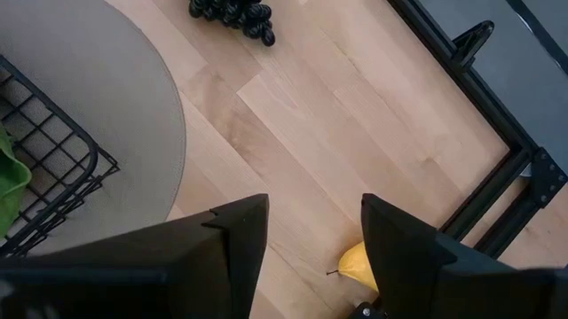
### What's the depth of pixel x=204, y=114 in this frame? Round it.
35 centimetres

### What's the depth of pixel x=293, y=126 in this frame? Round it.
36 centimetres

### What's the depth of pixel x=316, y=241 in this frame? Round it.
36 centimetres

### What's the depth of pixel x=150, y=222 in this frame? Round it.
33 centimetres

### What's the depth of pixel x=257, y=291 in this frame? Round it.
35 centimetres

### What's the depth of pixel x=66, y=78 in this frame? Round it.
32 centimetres

